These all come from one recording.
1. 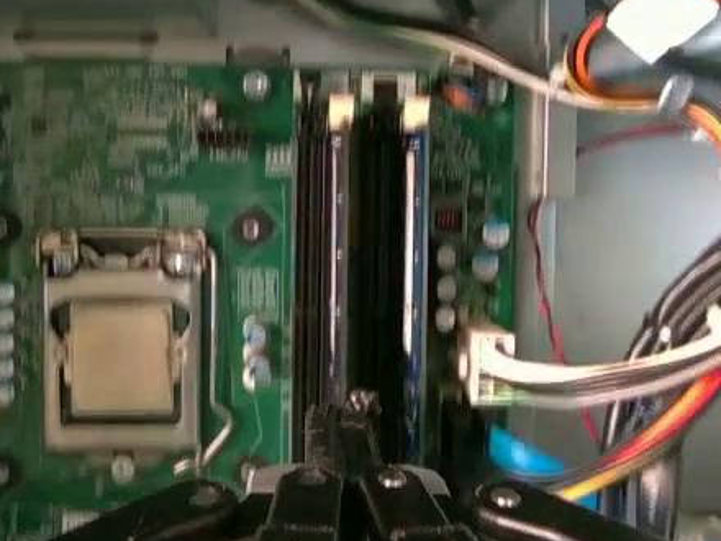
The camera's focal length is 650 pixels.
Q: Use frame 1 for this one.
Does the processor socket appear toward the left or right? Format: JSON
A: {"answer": "left"}
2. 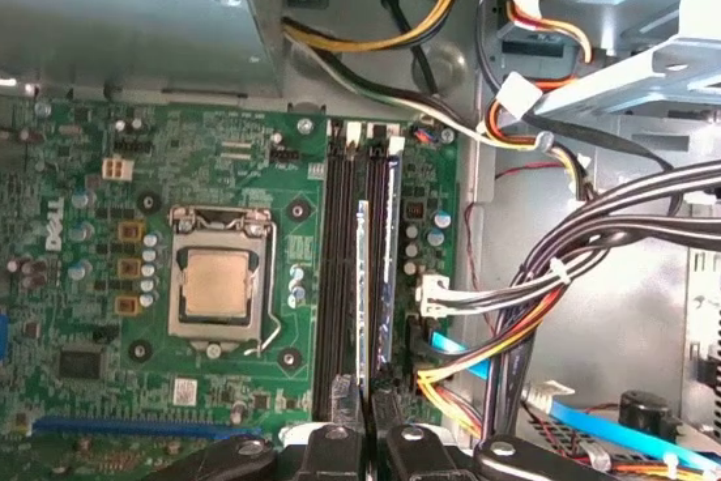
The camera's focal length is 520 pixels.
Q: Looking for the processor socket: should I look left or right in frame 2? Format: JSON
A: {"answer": "left"}
